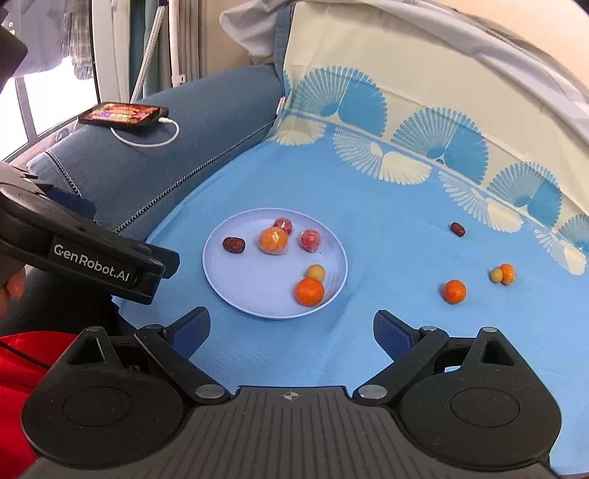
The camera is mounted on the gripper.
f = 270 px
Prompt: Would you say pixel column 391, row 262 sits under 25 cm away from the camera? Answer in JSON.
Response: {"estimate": false}

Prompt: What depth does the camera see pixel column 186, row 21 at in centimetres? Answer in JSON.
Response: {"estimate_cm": 71}

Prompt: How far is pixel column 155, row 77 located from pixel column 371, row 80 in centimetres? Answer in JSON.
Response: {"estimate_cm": 72}

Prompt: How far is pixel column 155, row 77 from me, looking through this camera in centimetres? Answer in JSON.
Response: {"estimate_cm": 74}

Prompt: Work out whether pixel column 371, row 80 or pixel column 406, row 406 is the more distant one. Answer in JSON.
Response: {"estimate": "pixel column 371, row 80"}

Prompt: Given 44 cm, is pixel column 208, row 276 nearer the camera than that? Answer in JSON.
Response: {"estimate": true}

